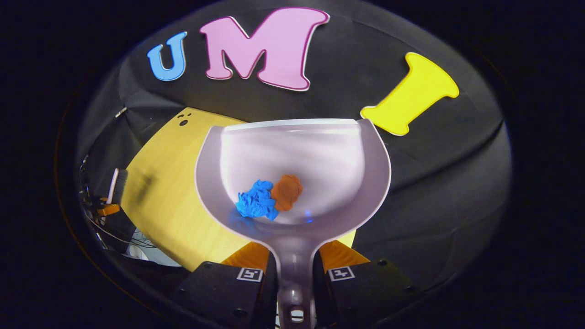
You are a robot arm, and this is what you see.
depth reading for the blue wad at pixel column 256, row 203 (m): 0.14
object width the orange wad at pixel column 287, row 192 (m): 0.03
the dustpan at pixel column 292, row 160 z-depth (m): 0.16
